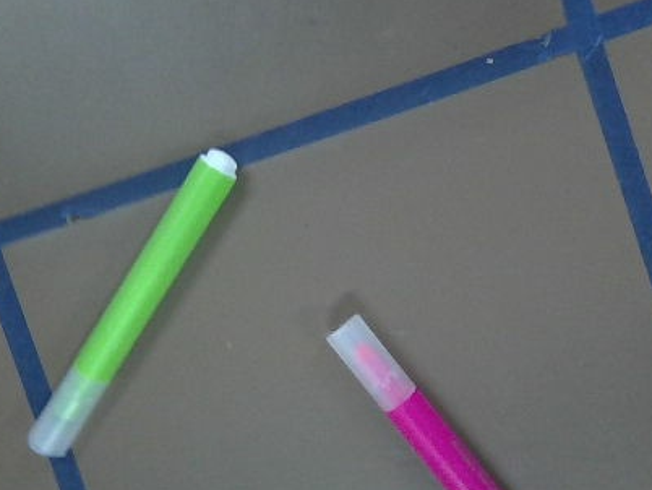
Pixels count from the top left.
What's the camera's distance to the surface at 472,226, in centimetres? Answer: 27.9
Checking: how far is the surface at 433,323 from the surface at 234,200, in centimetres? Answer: 8.8
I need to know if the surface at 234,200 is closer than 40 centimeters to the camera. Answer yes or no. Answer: yes
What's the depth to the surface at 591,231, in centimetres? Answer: 27.5
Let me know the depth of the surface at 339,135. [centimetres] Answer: 28.3
